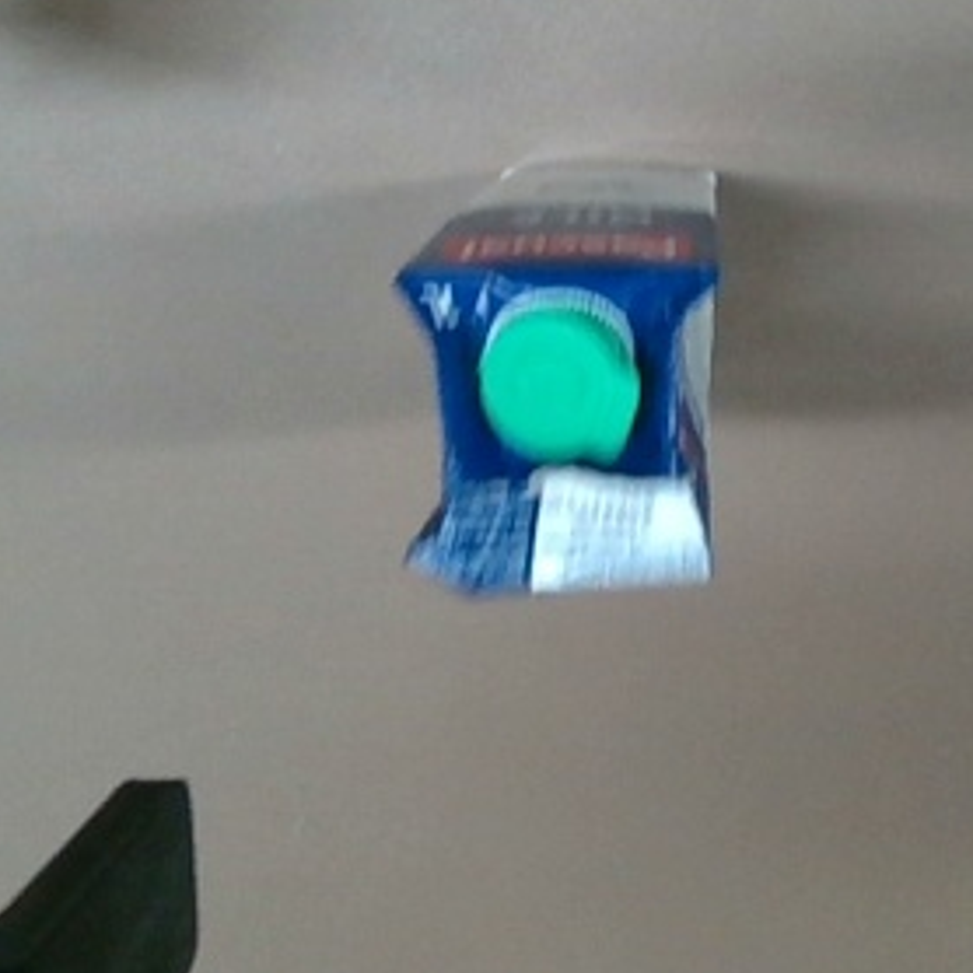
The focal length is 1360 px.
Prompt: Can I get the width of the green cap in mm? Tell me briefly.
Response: About 33 millimetres across.

